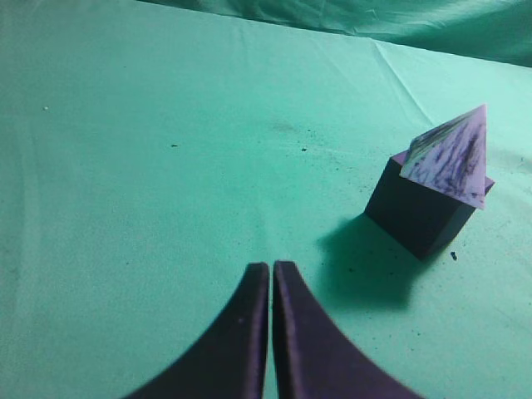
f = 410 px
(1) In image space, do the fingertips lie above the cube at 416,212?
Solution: No
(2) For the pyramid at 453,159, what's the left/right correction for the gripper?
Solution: Right by 12.5 cm
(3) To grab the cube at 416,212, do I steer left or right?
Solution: Right
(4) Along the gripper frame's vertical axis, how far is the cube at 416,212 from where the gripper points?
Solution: Down by 5.7 cm
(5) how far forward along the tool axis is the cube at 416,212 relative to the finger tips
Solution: Around 18.1 cm
